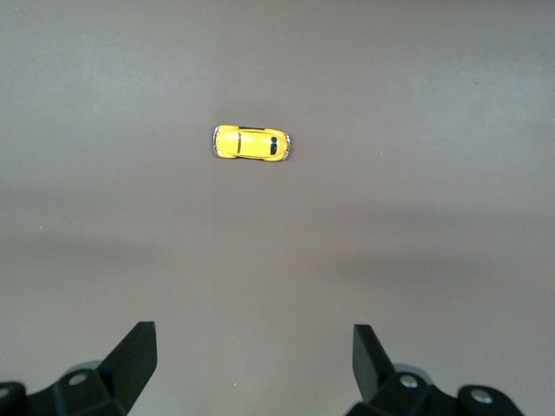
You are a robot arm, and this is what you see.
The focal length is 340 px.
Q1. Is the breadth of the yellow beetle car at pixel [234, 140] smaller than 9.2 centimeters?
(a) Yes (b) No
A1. a

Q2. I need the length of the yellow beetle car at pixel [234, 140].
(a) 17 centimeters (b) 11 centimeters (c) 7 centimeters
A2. b

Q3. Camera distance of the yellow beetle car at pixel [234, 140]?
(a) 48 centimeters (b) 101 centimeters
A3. a

